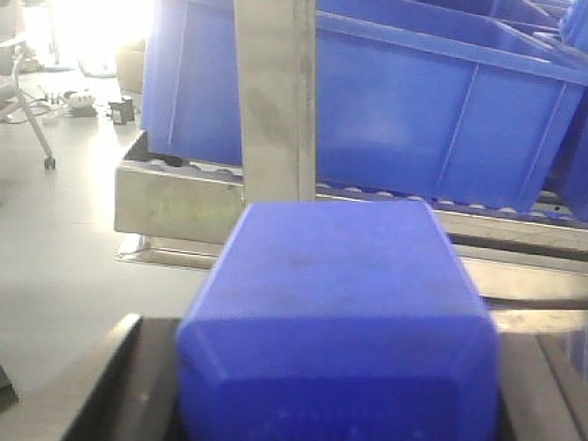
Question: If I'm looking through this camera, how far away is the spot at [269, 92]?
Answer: It's roughly 536 mm from the lens.

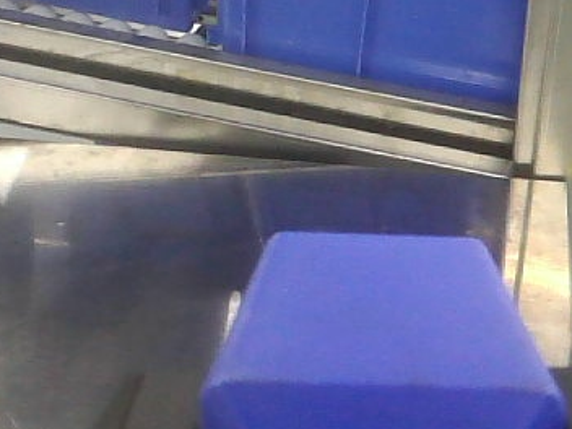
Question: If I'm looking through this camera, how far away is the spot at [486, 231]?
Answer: It's roughly 544 mm from the lens.

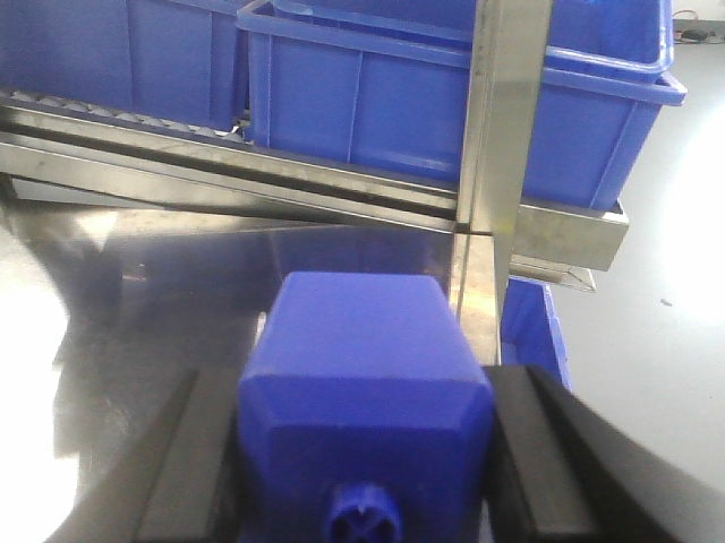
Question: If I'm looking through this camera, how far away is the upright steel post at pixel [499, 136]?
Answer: It's roughly 572 mm from the lens.

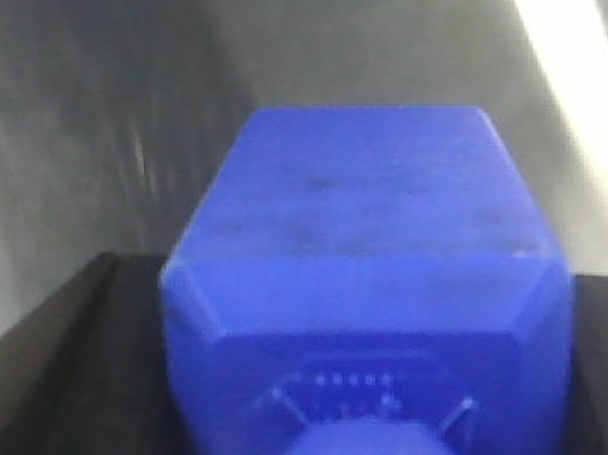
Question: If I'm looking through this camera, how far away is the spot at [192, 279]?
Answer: It's roughly 87 mm from the lens.

